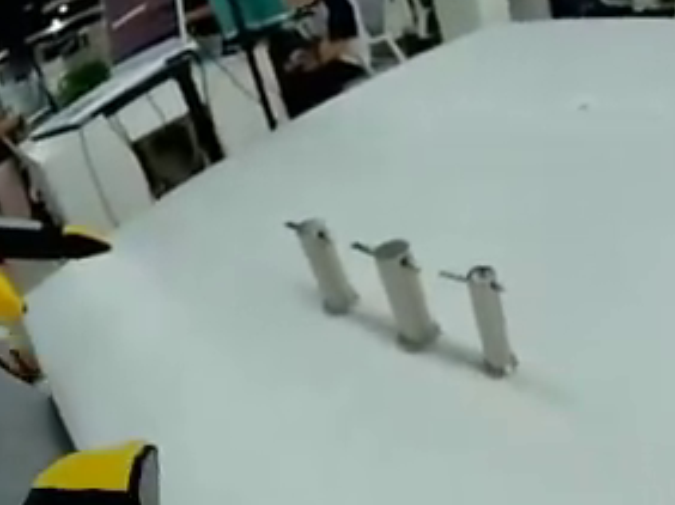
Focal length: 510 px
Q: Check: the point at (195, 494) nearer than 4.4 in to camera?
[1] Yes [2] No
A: 2
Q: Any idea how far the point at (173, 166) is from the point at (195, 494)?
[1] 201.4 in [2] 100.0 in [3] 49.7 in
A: 2
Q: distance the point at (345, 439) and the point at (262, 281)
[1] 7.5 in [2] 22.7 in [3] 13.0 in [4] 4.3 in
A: 1
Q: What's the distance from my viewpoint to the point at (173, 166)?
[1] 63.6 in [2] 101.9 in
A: 2
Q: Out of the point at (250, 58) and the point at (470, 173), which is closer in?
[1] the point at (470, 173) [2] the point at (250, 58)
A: 1
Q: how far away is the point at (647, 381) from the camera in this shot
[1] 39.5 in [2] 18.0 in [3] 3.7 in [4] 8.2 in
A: 4
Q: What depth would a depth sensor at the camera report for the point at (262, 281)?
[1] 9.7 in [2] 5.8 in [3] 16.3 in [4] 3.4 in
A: 3
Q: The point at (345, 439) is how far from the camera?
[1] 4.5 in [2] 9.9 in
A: 2
